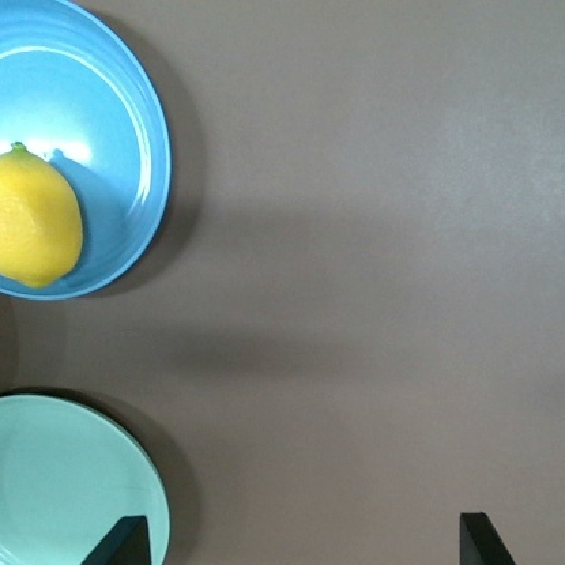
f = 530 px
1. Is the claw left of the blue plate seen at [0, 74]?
No
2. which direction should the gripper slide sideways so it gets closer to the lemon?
left
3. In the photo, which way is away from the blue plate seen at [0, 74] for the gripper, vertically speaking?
down
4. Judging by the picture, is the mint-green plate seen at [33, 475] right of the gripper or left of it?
left
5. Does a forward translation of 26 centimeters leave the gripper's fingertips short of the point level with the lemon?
No
